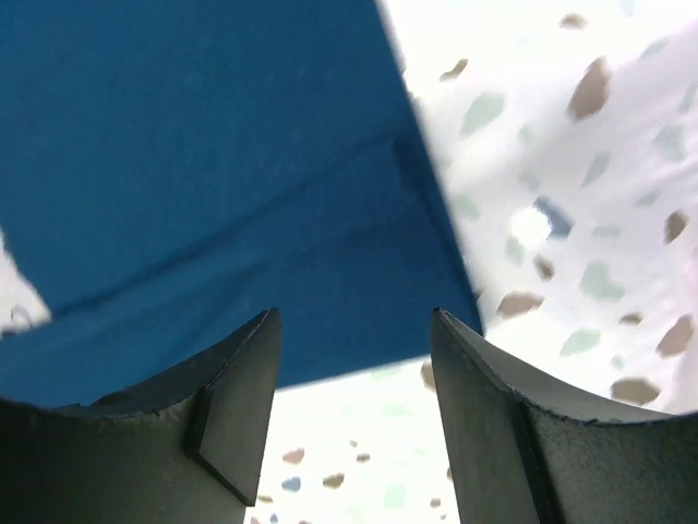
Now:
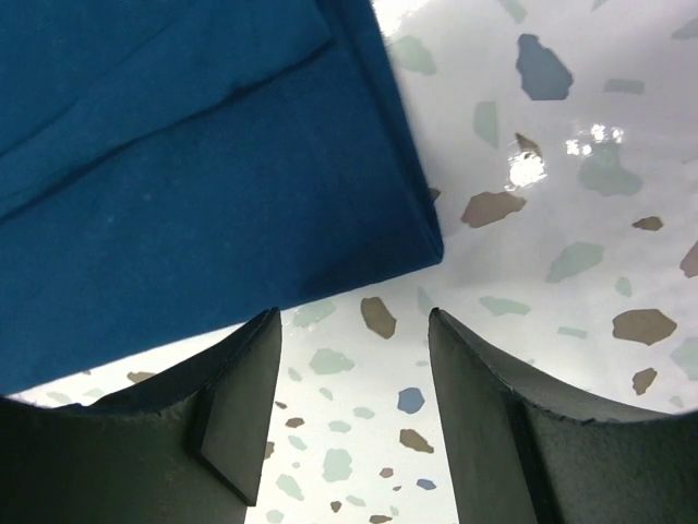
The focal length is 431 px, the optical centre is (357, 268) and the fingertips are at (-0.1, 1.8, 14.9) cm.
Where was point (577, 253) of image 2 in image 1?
[581, 337]
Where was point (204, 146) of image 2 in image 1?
[318, 263]
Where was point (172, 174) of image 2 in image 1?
[293, 278]
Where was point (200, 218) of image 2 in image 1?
[309, 305]
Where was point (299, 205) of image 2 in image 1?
[382, 300]
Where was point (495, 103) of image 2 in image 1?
[519, 238]
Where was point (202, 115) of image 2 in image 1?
[321, 244]
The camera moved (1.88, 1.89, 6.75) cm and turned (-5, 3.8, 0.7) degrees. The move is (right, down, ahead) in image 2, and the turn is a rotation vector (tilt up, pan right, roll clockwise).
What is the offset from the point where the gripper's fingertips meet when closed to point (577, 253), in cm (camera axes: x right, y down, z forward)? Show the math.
Same point in image 1: (581, 337)
Lens distortion: small
Without the rotation = (581, 337) rotated by (5, -3.8, -0.7) degrees = (544, 295)
Shift in y = 295 − 253 = 42 px
Pixels from centre = 295 − 268 = 27 px
Depth = (focal length × move down − pixels from centre × move ahead) / shift = (431 × 1.89 − 27 × 6.75) / 42 = (814.59 − 182.25) / 42 = 632.34 / 42 = 15.1 cm
Right of the camera = (x − centre x) × depth / focal length = (577 − 357) × 15.1 / 431 = 7.7 cm
Down from the camera = (y − centre y) × depth / focal length = (253 − 268) × 15.1 / 431 = -0.5 cm
From the fingertips = (right, down, depth) − fingertips = (7.7, -0.5, 15.1) − (-0.1, 1.8, 14.9) = (7.8, -2.3, 0.2) cm
Between the fingers? no
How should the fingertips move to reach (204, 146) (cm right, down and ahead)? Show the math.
Same point in image 1: (318, 263)
Lens distortion: small
Without the rotation = (318, 263) rotated by (5, -3.8, -0.7) degrees = (288, 226)
Shift in x = 288 − 204 = 84 px
Pixels from centre = 288 − 357 = -69 px
Depth = (focal length × move right − pixels from centre × move ahead) / shift = (431 × 1.88 − (-69) × 6.75) / 84 = (810.28 − (-465.75)) / 84 = 1276.03 / 84 = 15.2 cm
Right of the camera = (x − centre x) × depth / focal length = (204 − 357) × 15.2 / 431 = -5.4 cm
Down from the camera = (y − centre y) × depth / focal length = (146 − 268) × 15.2 / 431 = -4.3 cm
From the fingertips = (right, down, depth) − fingertips = (-5.4, -4.3, 15.2) − (-0.1, 1.8, 14.9) = (-5.3, -6.1, 0.3) cm
Between the fingers? no
